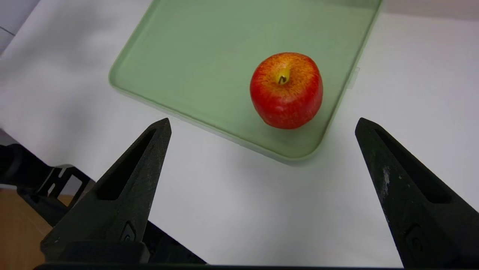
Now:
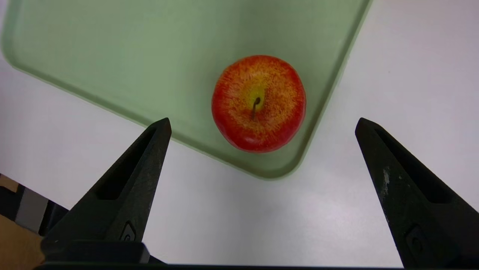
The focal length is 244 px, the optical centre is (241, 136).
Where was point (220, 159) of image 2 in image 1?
[252, 147]
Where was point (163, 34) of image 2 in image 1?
[219, 61]
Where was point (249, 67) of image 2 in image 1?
[279, 56]
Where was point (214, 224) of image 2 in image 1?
[241, 208]
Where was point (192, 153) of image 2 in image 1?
[229, 144]
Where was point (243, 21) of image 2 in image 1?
[277, 50]
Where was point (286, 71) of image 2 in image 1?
[305, 57]
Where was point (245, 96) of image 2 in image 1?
[274, 74]
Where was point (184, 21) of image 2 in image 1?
[235, 53]
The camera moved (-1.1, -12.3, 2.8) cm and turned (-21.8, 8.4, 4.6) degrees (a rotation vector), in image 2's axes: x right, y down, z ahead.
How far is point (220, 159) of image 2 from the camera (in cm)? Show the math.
Match in image 1: (252, 147)
Lens distortion: small
With the camera's turn undone = (252, 147) rotated by (21.8, -8.4, -4.6) degrees = (212, 51)
Disparity in y = 51 − 159 = -108 px
Pixels from centre = 51 − 136 = -85 px
Depth = (focal length × move down − pixels from centre × move ahead) ÷ disparity = (244 × (-12.3) − (-85) × 2.8) ÷ (-108) = (-3001.2 − (-238)) ÷ (-108) = -2763.2 ÷ (-108) = 25.6 cm
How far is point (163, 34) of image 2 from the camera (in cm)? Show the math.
Match in image 1: (219, 61)
Lens distortion: small
With the camera's turn undone = (219, 61) rotated by (21.8, -8.4, -4.6) degrees = (160, -61)
Disparity in y = -61 − 34 = -95 px
Pixels from centre = -61 − 136 = -197 px
Depth = (focal length × move down − pixels from centre × move ahead) ÷ disparity = (244 × (-12.3) − (-197) × 2.8) ÷ (-95) = (-3001.2 − (-551.6)) ÷ (-95) = -2449.6 ÷ (-95) = 25.8 cm
